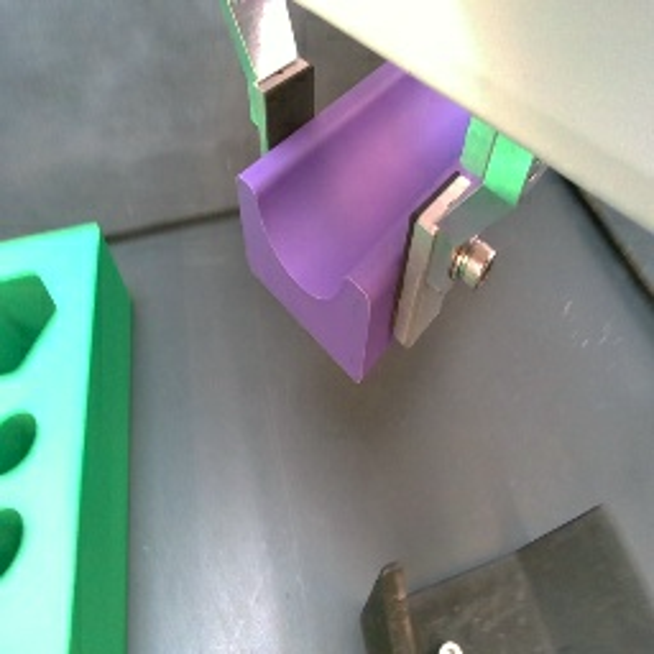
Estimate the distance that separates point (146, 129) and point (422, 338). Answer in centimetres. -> 21.0
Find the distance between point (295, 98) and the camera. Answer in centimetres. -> 15.0
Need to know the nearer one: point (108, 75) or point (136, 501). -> point (136, 501)
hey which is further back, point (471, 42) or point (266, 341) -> point (266, 341)
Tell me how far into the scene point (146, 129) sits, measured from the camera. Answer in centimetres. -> 26.8
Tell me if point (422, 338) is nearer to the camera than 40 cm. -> yes
